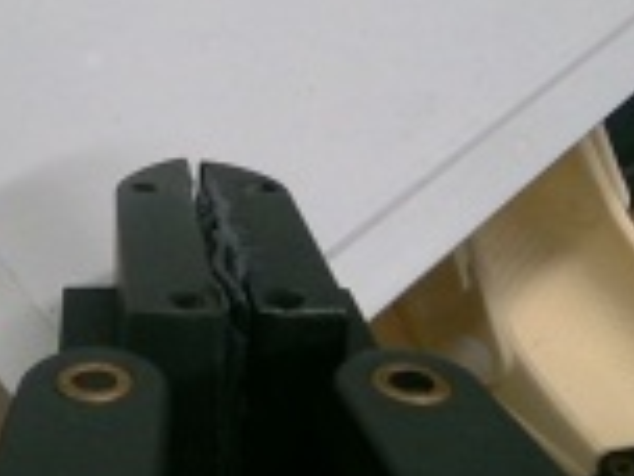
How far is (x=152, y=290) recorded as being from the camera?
0.080 m

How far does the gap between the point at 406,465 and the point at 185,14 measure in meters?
0.084

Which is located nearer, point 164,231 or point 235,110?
point 164,231

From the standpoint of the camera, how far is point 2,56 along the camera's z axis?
114 millimetres

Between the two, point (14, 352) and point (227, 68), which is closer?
point (14, 352)

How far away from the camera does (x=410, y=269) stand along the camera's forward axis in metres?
0.128

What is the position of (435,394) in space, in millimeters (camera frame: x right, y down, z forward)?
(9, 13, 77)

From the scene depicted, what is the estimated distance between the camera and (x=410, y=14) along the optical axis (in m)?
0.153

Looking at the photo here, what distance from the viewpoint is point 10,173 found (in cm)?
10.7

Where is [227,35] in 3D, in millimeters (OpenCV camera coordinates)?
(-13, -30, 133)

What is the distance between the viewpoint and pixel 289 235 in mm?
92

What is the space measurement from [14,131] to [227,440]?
5.1cm

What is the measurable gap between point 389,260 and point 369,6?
1.80 inches

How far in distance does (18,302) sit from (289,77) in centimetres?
5.6

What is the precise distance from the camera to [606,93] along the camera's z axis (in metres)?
0.164

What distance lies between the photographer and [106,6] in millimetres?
125

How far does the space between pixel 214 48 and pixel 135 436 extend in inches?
3.05

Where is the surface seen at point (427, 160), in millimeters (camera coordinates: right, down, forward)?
(15, -11, 139)

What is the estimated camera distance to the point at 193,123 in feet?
0.403

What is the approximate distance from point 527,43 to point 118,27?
0.071m
